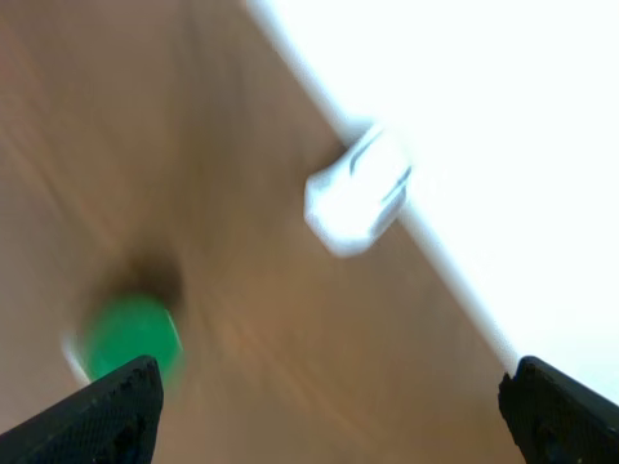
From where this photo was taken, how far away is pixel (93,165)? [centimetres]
36.7 centimetres
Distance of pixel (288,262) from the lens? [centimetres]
48.6 centimetres
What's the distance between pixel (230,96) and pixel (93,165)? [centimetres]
15.8 centimetres
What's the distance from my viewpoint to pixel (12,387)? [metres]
0.324 metres
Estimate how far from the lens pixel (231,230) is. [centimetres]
44.4 centimetres
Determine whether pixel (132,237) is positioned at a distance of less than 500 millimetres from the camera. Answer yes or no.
yes
